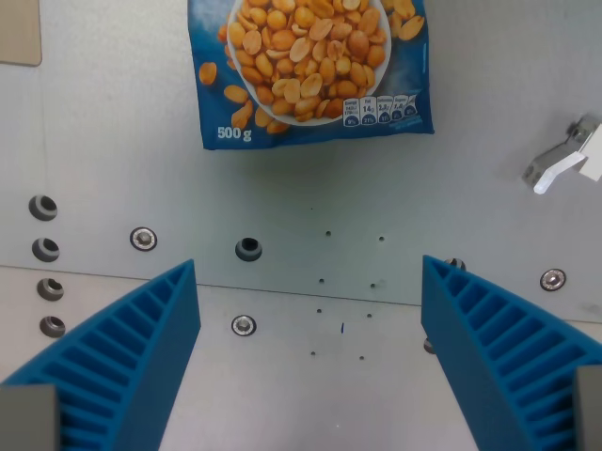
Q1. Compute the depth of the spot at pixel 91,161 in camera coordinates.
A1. 0.359 m

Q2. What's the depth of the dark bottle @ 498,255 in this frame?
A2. not in frame

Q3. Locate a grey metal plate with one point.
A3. 310,197

